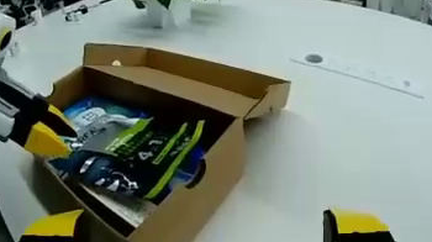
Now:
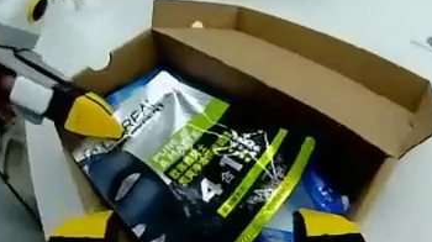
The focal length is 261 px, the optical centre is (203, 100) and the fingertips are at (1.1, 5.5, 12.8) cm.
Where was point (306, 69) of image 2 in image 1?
[196, 85]
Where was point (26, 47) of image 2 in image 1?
out of view
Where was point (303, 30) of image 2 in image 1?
[194, 60]
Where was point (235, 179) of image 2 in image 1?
[153, 155]
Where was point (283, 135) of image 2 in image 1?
[184, 127]
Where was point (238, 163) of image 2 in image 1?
[155, 146]
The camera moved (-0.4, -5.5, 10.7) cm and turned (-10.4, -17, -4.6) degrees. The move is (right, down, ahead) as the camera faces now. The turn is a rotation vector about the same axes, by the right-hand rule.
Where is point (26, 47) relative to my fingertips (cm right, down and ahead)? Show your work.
Same point in image 1: out of view, so can't triangulate
Depth by eye ~ 20.2 cm
Right of the camera ~ -16.8 cm
Down from the camera ~ -5.0 cm
Offset = (right, down, depth) - fingertips = (-16.8, -5.0, 20.2) - (1.1, 5.5, 12.8) = (-17.9, -10.5, 7.4) cm
Is that point where the fingertips would close? no
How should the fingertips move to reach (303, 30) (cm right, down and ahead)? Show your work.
Same point in image 1: (194, 60)
Lens distortion: too large to triangulate
Depth by eye ~ 31.2 cm
Right of the camera ~ 12.8 cm
Down from the camera ~ -9.1 cm
Offset = (right, down, depth) - fingertips = (12.8, -9.1, 31.2) - (1.1, 5.5, 12.8) = (11.7, -14.6, 18.4) cm
Is that point where the fingertips would close? no
